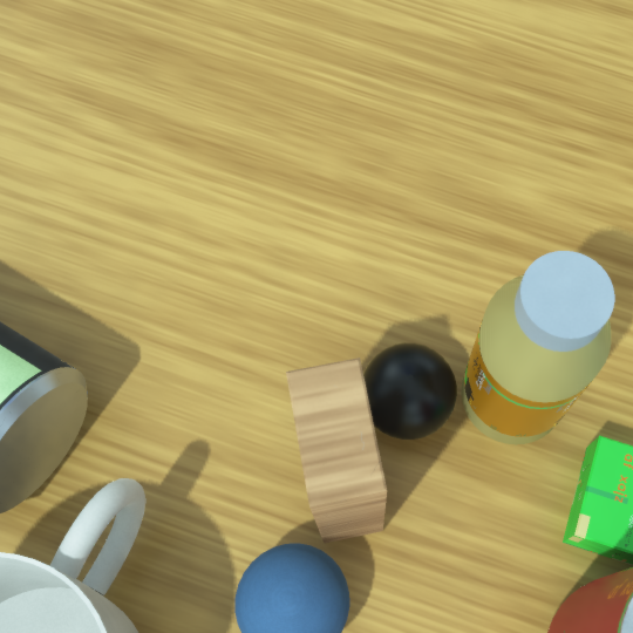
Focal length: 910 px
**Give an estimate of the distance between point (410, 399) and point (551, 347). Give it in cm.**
7.9 cm.

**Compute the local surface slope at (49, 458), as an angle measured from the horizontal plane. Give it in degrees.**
90°.

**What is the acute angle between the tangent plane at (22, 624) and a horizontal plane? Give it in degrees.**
0°.

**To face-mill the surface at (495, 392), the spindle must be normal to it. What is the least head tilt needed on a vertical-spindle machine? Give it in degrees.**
90°.

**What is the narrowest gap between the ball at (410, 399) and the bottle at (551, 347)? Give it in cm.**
0.4 cm.

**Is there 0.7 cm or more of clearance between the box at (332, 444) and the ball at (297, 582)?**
No.

